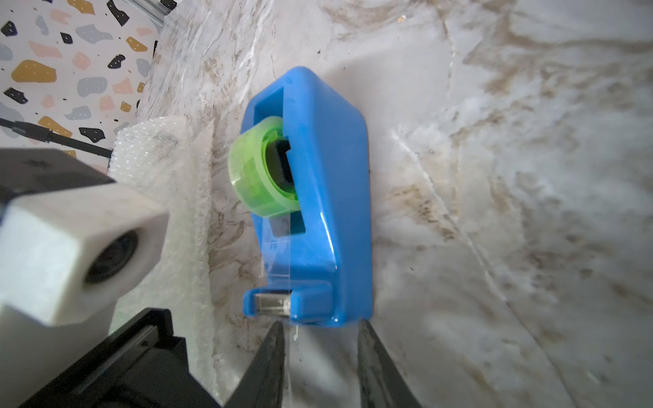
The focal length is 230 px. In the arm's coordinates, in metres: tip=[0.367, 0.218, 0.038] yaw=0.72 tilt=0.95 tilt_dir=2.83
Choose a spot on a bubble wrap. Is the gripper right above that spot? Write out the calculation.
Bubble wrap: at (162, 156)
Going straight down, the gripper lands at: (323, 332)
Offset right in the image ≈ -0.181 m
Offset up in the image ≈ 0.124 m
Image right, in the arm's axes = (cos(yaw), sin(yaw)) = (cos(0.72), sin(0.72)) = (0.752, 0.659)
Image up, in the arm's axes = (-sin(yaw), cos(yaw)) = (-0.659, 0.752)
Move = offset right × image right + offset up × image up = -0.181 × (0.752, 0.659) + 0.124 × (-0.659, 0.752) = (-0.218, -0.026) m
Target = tip + move = (0.367, 0.218) + (-0.218, -0.026) = (0.149, 0.192) m
Distance to move = √((-0.218)² + (-0.026)²) = 0.220 m
Lined up (within 0.02 m)? 0.220 ≥ 0.02, so no
